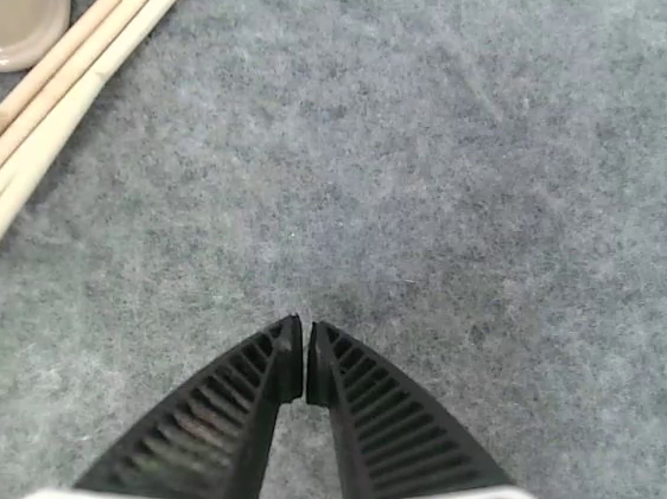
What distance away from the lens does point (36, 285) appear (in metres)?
0.154

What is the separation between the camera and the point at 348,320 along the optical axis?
0.157 m

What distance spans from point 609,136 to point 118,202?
0.520 ft

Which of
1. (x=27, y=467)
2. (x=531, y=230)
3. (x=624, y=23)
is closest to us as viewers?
(x=27, y=467)

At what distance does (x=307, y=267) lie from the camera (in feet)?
0.525

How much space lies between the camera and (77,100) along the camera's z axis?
16.1cm

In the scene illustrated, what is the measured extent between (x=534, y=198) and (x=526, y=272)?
25mm

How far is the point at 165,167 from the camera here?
6.49 inches

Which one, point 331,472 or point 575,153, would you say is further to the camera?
point 575,153

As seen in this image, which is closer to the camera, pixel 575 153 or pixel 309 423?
pixel 309 423

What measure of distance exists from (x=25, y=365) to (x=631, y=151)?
196mm

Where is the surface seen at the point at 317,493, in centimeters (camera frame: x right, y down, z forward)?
(-0.4, 6.6, 14.5)

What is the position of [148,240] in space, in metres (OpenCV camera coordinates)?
(-0.054, -0.003, 0.159)

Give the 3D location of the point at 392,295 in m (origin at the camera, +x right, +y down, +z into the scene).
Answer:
(0.018, 0.014, 0.159)

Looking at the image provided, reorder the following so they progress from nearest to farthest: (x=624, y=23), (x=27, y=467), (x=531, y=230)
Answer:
(x=27, y=467), (x=531, y=230), (x=624, y=23)

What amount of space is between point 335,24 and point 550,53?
2.93 inches

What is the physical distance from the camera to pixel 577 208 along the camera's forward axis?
0.170 meters

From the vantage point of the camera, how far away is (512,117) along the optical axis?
177 millimetres

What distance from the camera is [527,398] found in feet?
0.508

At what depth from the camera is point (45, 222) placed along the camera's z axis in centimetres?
15.8

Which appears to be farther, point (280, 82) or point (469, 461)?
point (280, 82)

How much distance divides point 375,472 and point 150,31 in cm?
15.5

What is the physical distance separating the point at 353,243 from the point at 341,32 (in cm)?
7.3
